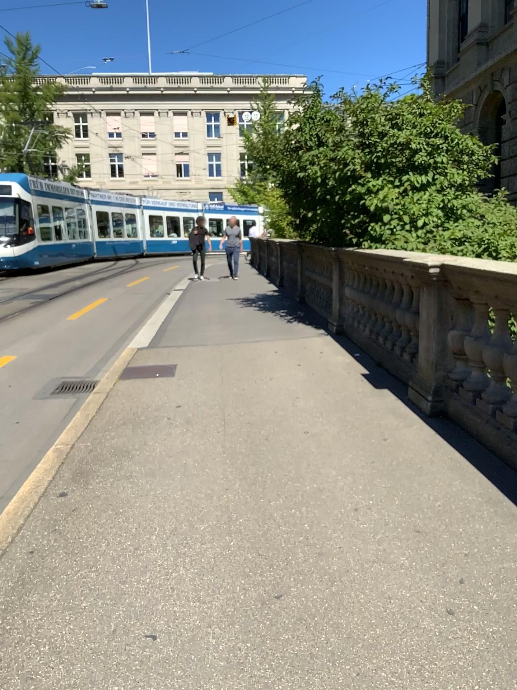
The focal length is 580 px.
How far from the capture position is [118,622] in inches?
80.1

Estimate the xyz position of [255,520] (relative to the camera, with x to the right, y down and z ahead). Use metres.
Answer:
(-0.02, 0.83, 2.70)

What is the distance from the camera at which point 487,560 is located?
2.30m

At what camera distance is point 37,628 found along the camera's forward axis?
204 centimetres

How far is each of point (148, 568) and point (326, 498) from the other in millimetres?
953

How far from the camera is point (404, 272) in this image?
14.8ft

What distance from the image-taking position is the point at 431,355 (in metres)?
4.08

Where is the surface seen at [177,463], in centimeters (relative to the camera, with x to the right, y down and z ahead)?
(-48, 71, 339)

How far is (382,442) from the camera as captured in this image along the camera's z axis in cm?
353

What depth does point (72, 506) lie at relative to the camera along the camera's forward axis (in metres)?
2.88

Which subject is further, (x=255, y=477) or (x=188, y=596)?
(x=255, y=477)

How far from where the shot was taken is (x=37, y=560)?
2.44 m

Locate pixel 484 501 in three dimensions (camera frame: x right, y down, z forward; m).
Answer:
(1.08, 0.76, 2.76)

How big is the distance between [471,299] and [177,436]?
2.06 m

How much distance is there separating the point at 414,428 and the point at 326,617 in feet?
6.37

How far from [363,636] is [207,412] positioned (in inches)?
98.1

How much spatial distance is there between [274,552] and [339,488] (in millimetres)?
662

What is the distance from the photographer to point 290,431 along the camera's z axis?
12.5 feet

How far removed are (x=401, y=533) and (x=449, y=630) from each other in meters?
0.61
